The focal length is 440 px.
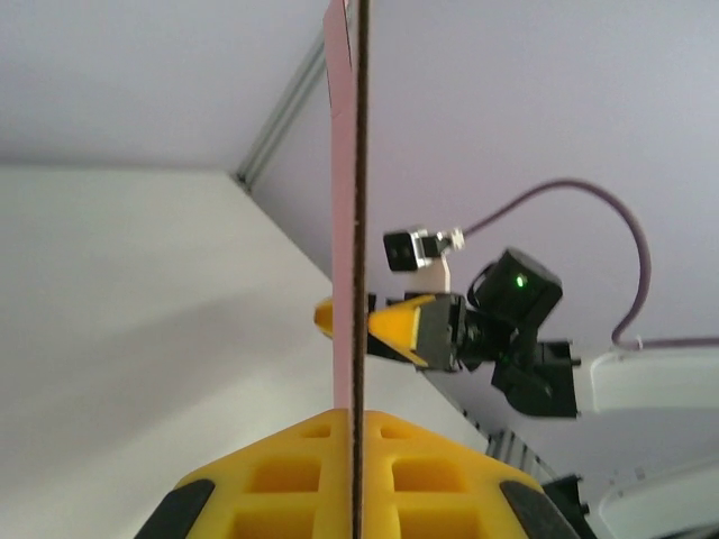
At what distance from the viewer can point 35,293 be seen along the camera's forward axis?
435 millimetres

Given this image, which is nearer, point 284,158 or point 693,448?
point 693,448

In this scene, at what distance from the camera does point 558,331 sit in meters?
0.740

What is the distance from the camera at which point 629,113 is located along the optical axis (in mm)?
632

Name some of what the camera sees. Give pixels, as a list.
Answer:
- purple cable (616, 201)

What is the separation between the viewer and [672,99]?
0.605 metres

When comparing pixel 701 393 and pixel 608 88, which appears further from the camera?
pixel 608 88

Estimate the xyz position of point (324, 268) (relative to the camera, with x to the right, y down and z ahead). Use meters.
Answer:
(-0.064, -0.001, 0.886)

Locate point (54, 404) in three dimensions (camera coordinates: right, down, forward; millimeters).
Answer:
(-255, 114, 369)

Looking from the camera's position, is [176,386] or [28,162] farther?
[28,162]

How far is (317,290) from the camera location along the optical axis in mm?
756

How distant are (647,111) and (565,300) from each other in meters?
0.303

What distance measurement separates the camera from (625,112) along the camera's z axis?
63.5 centimetres

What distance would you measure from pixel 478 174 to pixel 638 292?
0.312 meters

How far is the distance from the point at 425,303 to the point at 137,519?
0.281 meters

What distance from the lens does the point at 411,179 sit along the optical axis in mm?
809

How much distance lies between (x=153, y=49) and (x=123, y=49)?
0.043 m

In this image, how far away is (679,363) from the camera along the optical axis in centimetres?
38.6
